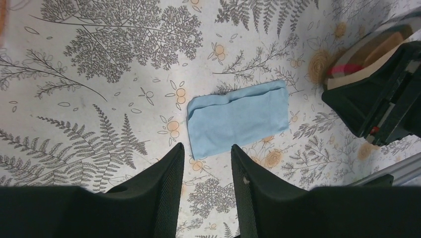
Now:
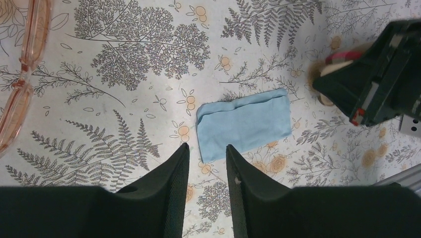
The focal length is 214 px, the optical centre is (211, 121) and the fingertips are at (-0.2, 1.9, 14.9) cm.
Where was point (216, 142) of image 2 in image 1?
[208, 138]
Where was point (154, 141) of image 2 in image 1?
[141, 137]
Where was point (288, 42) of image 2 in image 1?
[289, 28]
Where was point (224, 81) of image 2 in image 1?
[218, 71]
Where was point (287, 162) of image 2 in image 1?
[283, 157]
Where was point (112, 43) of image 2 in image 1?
[89, 28]
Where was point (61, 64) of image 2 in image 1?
[27, 51]
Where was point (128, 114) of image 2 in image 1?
[110, 109]
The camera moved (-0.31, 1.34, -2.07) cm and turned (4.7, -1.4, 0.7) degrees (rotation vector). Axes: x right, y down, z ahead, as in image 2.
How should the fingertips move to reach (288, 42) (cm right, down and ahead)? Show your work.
Match in image 1: (289, 28)
Lens distortion: small
Without the rotation = (289, 28) rotated by (-4.7, 1.4, -0.7) degrees = (291, 47)
Parallax in y = 47 - 42 = 5 px, too small to triangulate
Estimated depth ≈ 27.9 cm
Right of the camera = (x - centre x) × depth / focal length = (288 - 211) × 27.9 / 214 = 10.0 cm
Down from the camera = (y - centre y) × depth / focal length = (42 - 121) × 27.9 / 214 = -10.3 cm
Offset = (right, down, depth) - fingertips = (10.0, -10.3, 27.9) - (-0.2, 1.9, 14.9) = (10.2, -12.2, 13.0) cm
Between the fingers? no
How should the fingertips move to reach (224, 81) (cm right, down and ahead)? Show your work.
Match in image 1: (218, 71)
Lens distortion: small
Without the rotation = (218, 71) rotated by (-4.7, 1.4, -0.7) degrees = (223, 89)
Parallax in y = 89 - 81 = 8 px, too small to triangulate
Estimated depth ≈ 25.7 cm
Right of the camera = (x - centre x) × depth / focal length = (224 - 211) × 25.7 / 214 = 1.6 cm
Down from the camera = (y - centre y) × depth / focal length = (81 - 121) × 25.7 / 214 = -4.8 cm
Offset = (right, down, depth) - fingertips = (1.6, -4.8, 25.7) - (-0.2, 1.9, 14.9) = (1.8, -6.7, 10.8) cm
Between the fingers? no
